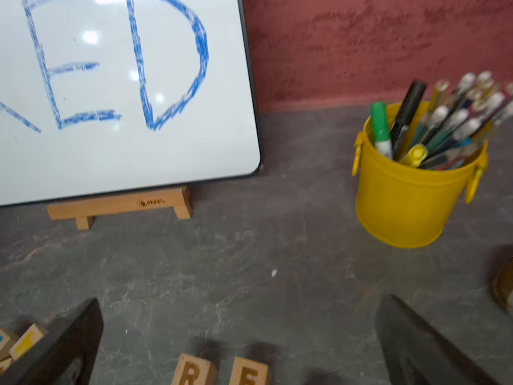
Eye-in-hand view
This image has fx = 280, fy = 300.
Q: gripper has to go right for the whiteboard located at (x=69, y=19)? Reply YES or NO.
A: NO
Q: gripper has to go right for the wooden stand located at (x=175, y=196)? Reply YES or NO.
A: NO
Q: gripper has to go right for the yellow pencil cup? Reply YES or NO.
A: YES
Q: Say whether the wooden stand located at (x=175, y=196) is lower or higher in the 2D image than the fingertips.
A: higher
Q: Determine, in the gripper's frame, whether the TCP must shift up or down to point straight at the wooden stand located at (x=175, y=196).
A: down
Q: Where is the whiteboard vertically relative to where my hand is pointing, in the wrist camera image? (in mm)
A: up by 73 mm
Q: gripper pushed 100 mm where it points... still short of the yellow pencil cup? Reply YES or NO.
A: YES
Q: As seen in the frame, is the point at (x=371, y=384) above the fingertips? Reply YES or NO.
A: NO
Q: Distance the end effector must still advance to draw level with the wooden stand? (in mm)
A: 228 mm
